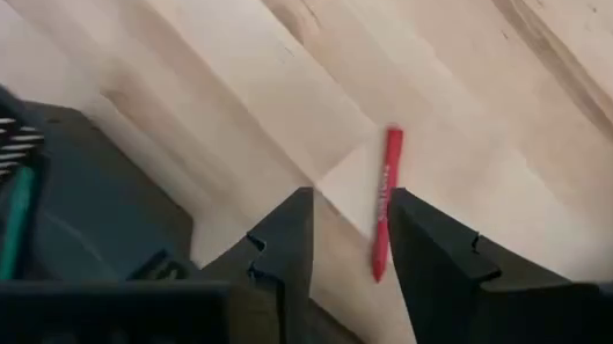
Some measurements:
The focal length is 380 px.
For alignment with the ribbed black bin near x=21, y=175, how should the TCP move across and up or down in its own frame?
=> left 165 mm and down 31 mm
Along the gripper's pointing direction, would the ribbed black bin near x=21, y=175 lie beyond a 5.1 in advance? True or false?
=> false
